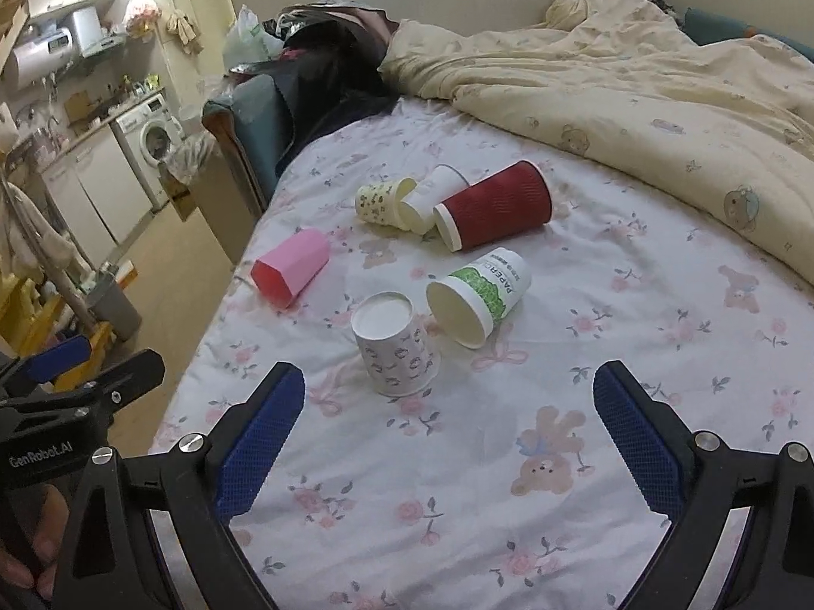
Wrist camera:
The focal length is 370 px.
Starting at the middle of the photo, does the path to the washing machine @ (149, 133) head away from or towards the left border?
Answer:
towards
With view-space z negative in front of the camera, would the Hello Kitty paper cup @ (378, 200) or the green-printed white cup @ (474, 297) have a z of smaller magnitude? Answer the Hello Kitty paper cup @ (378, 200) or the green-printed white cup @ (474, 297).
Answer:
the green-printed white cup
